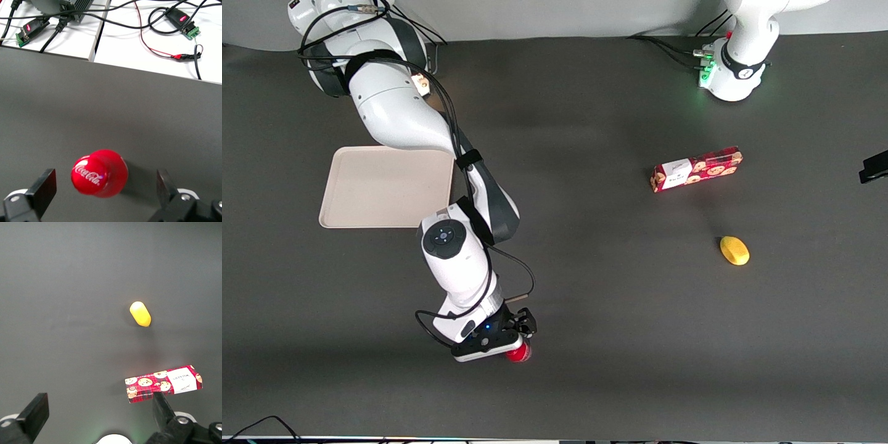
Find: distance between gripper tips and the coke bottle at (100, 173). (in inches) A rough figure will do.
1 inch

